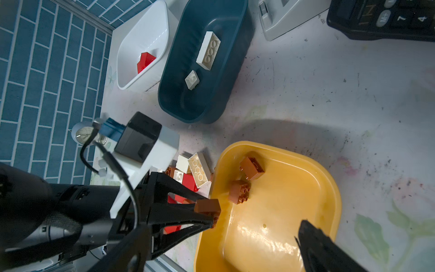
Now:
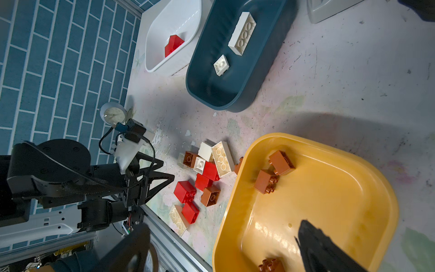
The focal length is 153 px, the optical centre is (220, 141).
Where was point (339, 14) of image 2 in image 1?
[287, 33]
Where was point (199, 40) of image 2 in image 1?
[169, 56]
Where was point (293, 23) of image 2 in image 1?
[252, 41]
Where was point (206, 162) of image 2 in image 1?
[184, 174]
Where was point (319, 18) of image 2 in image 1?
[272, 37]
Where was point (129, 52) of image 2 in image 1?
[101, 69]
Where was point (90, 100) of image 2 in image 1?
[59, 122]
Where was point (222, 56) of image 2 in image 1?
[192, 71]
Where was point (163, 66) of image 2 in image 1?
[136, 83]
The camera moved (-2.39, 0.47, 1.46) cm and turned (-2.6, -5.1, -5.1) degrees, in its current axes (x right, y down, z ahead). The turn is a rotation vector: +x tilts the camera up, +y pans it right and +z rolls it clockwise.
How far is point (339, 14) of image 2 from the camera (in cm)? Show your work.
In image 1: (287, 33)
Lens distortion: small, but non-square pixels can throw off triangulation
Depth by eye ~ 23.6 cm
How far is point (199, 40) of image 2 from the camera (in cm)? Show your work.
In image 1: (169, 56)
Lens distortion: small, but non-square pixels can throw off triangulation
Depth by eye ~ 32.8 cm
